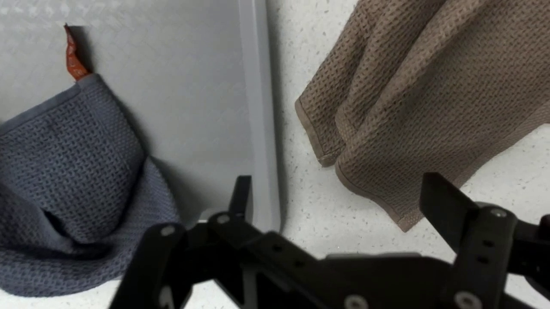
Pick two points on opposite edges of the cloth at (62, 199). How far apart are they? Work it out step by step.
Actual size ≈ 14.2 cm
Endpoints: (15, 117), (108, 279)
Apparent size = √((108 − 15)² + (279 − 117)²) = 187 px
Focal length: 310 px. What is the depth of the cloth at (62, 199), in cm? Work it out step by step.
Distance = focal length × actual size ÷ apparent size = 310 × 14.2 ÷ 187 = 23.5 cm
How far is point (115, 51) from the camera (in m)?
0.24
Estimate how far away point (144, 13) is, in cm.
23.2
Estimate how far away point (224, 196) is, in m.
0.29
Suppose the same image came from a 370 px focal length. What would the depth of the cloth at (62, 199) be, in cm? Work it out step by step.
Distance = focal length × actual size ÷ apparent size = 370 × 14.2 ÷ 187 = 28.1 cm
